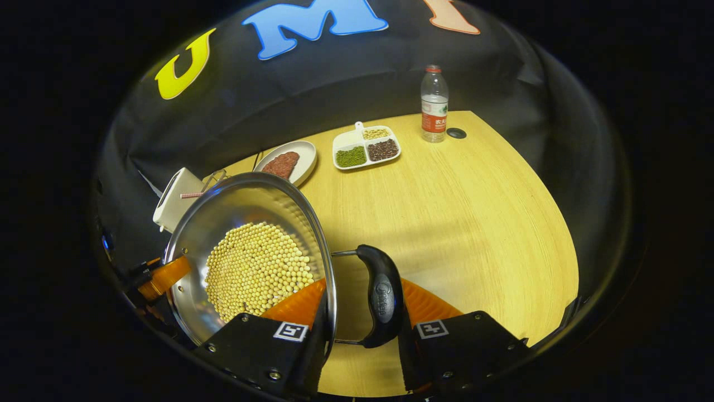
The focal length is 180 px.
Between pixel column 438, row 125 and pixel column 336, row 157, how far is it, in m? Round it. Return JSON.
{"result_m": 0.26}
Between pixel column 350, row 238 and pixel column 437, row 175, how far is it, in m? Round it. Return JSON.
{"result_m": 0.22}
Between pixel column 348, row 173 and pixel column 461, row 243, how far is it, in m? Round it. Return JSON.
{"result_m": 0.28}
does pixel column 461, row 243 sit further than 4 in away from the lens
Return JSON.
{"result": true}
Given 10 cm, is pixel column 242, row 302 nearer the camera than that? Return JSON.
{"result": false}
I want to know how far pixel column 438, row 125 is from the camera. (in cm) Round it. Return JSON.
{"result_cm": 34}
